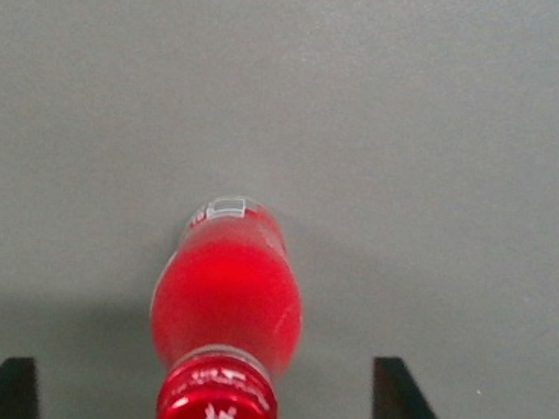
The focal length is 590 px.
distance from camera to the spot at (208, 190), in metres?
The spot at (208, 190) sits about 0.30 m away.
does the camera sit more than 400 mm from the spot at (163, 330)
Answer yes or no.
No.
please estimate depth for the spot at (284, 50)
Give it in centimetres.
Roughly 29 cm.
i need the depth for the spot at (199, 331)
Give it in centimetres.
Roughly 16 cm from the viewpoint.
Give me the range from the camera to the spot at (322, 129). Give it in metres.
Roughly 0.30 m.
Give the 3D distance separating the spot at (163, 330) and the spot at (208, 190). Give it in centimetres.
I'd say 14 cm.
